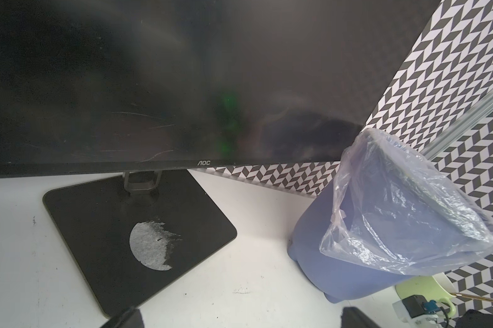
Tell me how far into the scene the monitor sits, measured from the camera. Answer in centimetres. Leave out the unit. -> 11.9
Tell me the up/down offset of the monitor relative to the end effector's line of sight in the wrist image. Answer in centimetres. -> 8.5 up
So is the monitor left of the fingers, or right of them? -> left
